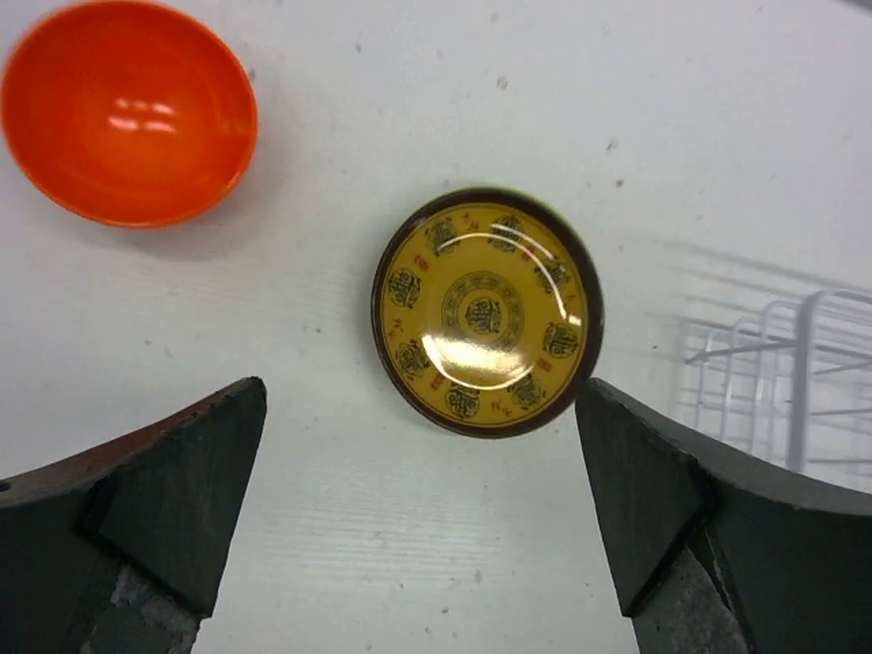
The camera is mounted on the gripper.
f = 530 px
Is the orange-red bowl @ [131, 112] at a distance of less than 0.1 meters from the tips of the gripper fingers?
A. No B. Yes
A.
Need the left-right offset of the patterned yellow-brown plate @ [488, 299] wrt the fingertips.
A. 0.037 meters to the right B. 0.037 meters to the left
A.
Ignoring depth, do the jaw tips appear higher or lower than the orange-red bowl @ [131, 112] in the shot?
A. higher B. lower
B.
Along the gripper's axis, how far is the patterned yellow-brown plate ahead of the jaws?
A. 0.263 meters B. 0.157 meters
B.
